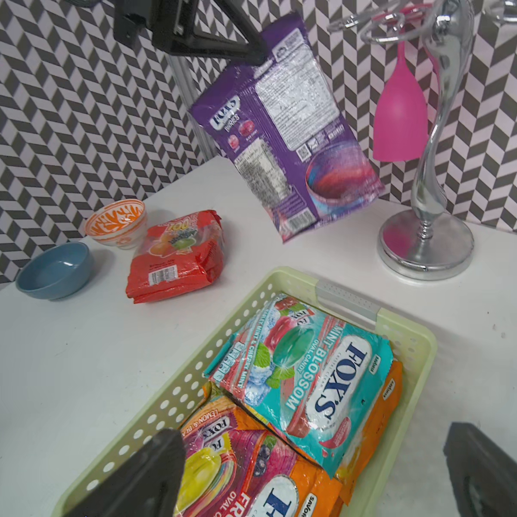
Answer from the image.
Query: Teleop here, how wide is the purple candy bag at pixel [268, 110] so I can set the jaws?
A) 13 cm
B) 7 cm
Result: A
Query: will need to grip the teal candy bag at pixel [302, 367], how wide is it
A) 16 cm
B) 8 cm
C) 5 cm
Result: A
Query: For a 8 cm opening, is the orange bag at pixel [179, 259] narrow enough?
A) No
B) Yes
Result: A
